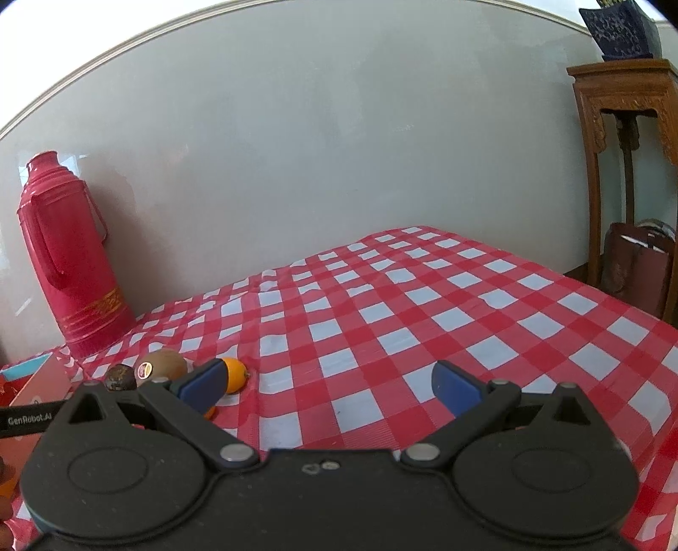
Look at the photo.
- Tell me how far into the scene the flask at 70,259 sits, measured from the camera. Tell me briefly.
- Somewhere near 371 millimetres.
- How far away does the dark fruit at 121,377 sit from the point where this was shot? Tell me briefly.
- That's 281 millimetres.
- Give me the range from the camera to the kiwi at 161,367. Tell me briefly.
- 258 millimetres, roughly.
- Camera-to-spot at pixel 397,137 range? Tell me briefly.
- Close to 552 millimetres.
